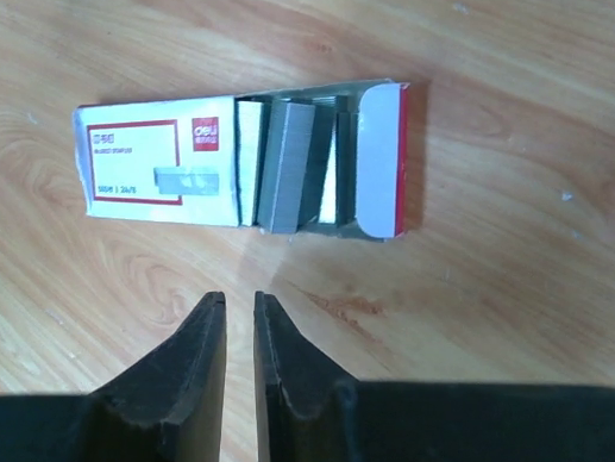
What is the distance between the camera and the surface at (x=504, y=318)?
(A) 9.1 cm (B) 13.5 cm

B

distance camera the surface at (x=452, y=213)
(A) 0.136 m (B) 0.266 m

A

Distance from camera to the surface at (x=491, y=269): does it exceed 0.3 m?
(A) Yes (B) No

B

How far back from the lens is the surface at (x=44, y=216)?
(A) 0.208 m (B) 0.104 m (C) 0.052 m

A

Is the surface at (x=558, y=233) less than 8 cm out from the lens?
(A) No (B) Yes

A

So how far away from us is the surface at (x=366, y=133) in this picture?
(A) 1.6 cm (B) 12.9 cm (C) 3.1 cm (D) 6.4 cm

B

